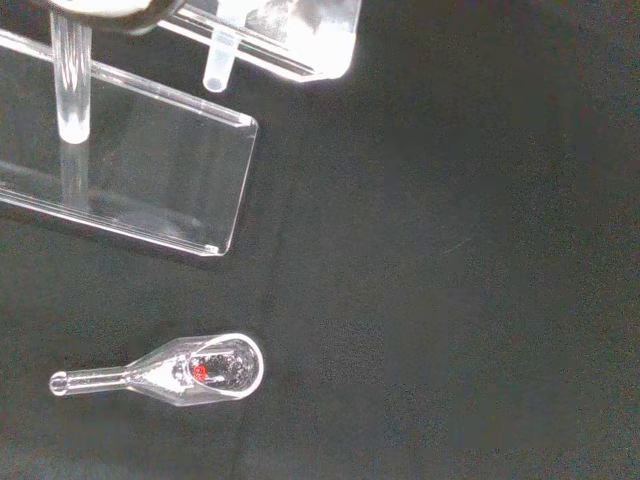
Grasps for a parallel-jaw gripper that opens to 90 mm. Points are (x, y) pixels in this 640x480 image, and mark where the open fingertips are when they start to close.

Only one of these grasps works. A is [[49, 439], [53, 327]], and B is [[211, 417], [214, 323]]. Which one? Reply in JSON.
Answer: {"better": "B", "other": "off_balance"}

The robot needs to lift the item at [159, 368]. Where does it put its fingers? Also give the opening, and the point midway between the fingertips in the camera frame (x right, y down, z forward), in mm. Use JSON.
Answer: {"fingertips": [[210, 319], [215, 421]], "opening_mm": 56, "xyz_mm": [-61, 72, 341]}

